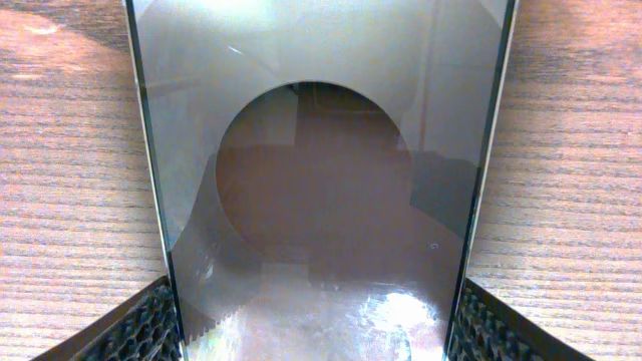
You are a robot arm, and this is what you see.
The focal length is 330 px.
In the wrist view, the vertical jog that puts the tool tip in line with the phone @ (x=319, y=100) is 5.6 cm up.
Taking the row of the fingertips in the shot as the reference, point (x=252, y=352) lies below it.
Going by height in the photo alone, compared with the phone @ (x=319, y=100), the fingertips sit lower.
